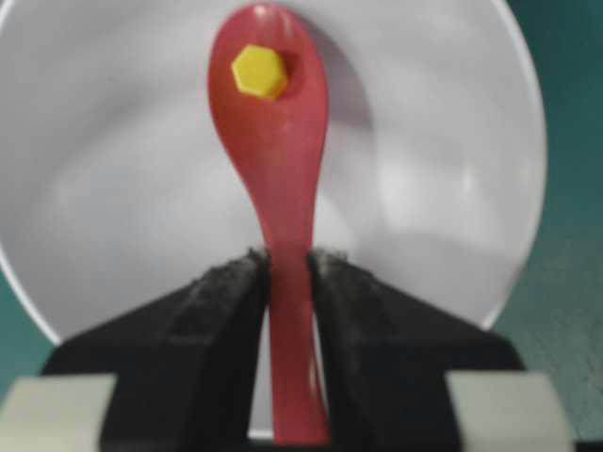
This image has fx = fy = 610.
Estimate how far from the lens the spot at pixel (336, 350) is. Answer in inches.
4.4 in
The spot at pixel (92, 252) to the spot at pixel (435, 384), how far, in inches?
5.6 in
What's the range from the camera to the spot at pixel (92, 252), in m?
0.194 m
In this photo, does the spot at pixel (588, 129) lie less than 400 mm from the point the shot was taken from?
yes
